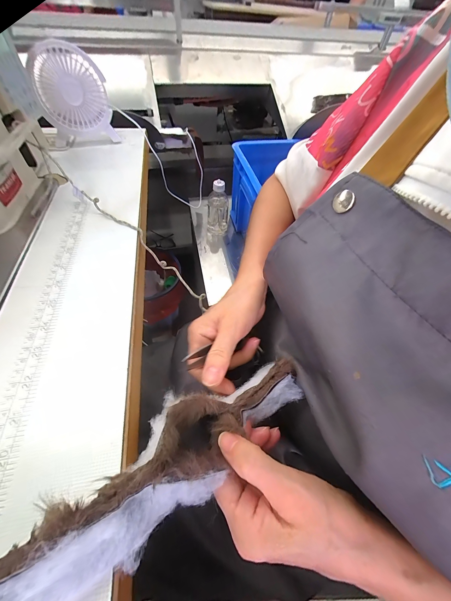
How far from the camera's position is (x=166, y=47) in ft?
2.32

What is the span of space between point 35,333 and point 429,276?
29.3cm

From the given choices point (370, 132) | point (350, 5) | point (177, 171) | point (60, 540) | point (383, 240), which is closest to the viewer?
point (60, 540)

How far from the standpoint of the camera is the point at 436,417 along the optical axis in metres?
0.11

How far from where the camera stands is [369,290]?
0.473 feet

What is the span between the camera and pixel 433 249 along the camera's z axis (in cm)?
12.6

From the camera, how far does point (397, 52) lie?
0.17 m

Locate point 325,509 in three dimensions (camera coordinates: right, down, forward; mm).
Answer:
(57, 118, 134)

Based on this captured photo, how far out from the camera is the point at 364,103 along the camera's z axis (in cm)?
19.0

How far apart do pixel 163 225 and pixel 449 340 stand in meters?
1.13

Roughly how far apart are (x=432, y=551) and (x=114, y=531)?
15.8 centimetres

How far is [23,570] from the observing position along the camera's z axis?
0.344ft

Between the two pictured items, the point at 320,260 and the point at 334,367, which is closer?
the point at 334,367

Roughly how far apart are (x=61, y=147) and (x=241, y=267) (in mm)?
417

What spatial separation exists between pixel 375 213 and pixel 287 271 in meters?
0.07

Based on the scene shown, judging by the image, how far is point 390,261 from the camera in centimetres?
14.3

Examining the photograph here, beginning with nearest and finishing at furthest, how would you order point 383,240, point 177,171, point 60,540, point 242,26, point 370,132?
point 60,540
point 383,240
point 370,132
point 242,26
point 177,171

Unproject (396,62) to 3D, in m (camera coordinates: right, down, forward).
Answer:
(0.125, -0.175, 0.174)

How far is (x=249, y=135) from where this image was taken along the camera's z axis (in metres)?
2.36

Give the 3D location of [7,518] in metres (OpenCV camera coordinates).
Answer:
(-0.128, 0.129, 0.139)

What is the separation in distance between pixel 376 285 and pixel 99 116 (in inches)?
20.67

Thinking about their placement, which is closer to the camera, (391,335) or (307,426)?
(391,335)

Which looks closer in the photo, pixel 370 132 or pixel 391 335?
pixel 391 335
